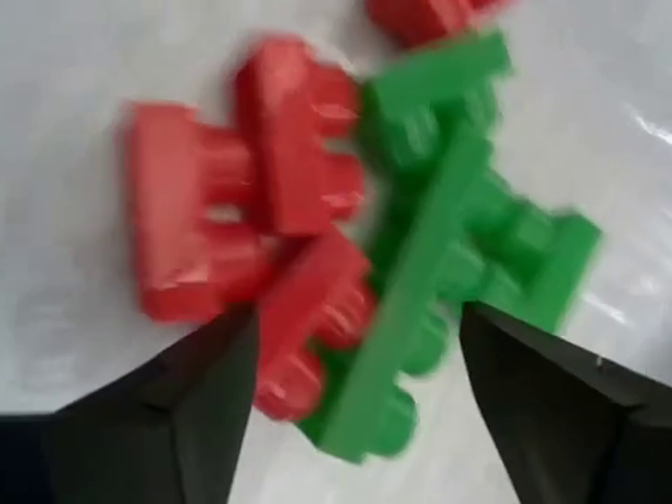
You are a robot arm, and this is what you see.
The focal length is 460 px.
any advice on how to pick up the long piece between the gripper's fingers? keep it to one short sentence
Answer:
grip it across its narrow width and lift slowly so the pieces around it don't get dragged along.
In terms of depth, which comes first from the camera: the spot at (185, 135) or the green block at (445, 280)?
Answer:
The spot at (185, 135)
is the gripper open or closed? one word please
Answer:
open
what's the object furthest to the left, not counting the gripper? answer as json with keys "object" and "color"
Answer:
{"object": "toy building brick", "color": "red"}
